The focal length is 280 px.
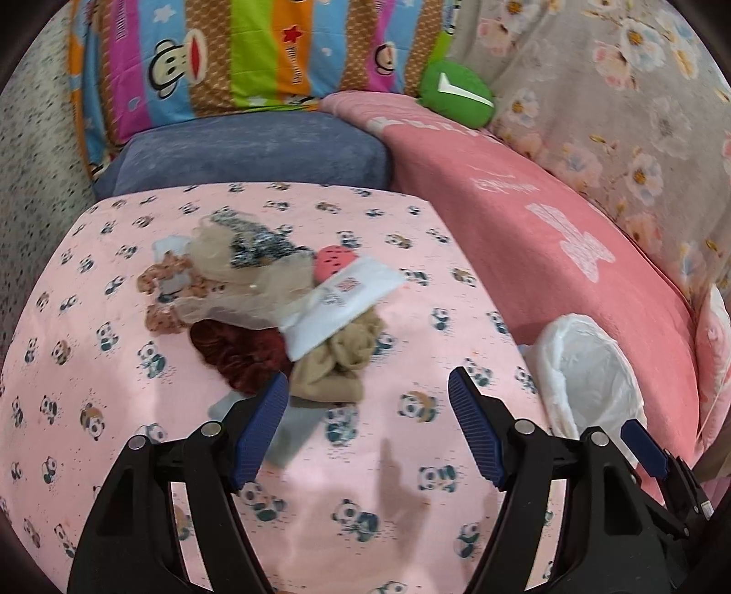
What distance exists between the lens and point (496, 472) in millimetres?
62

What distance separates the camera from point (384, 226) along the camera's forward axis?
40.3 centimetres

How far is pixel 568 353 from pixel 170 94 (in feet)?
3.80

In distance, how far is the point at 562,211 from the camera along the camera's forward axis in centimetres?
58.2

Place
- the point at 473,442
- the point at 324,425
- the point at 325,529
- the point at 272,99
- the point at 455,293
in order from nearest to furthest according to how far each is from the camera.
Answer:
the point at 473,442, the point at 325,529, the point at 324,425, the point at 455,293, the point at 272,99

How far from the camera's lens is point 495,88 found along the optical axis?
92.3 centimetres

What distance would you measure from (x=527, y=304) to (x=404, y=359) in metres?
0.34

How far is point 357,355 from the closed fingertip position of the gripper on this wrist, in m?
0.08

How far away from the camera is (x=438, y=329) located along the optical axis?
0.30m

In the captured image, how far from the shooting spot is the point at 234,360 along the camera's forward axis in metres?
0.20

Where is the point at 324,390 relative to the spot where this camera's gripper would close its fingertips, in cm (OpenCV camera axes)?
(-3.0, 3.3, 6.5)

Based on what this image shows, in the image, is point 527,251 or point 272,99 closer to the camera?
point 527,251

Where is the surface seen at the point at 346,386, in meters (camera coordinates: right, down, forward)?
(-0.016, 0.069, 0.209)

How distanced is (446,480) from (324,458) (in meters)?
0.10

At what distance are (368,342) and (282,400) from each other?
118 mm

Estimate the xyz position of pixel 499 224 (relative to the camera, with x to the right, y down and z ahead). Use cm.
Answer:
(25.6, -14.0, 48.5)

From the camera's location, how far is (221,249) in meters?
0.21

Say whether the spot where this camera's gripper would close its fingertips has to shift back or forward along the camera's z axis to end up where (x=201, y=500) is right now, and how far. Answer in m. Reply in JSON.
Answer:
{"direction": "back", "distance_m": 0.086}

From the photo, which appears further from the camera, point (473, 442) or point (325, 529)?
point (325, 529)

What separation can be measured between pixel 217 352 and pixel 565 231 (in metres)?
0.65

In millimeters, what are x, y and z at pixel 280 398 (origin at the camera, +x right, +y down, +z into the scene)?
(-35, 41, 105)

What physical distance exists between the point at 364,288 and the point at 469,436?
164 millimetres

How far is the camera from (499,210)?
482 millimetres

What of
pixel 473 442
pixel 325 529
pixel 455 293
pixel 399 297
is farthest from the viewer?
pixel 455 293

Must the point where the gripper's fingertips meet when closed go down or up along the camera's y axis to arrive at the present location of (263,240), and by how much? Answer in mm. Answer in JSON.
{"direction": "up", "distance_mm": 81}

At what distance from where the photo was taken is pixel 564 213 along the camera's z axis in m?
0.58

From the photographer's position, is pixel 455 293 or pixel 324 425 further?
pixel 455 293
